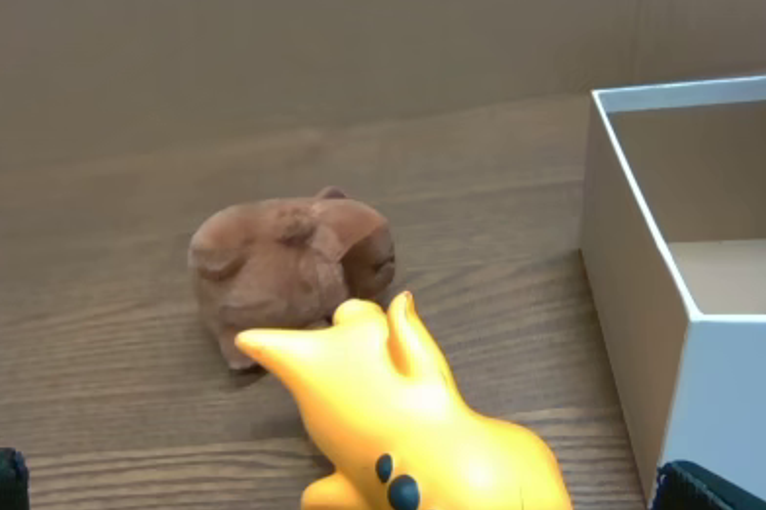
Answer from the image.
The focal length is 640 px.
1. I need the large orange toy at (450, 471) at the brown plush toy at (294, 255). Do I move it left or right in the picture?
left
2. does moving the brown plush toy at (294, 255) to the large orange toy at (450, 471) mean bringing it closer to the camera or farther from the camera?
closer
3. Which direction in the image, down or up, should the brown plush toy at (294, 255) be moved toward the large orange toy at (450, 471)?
down
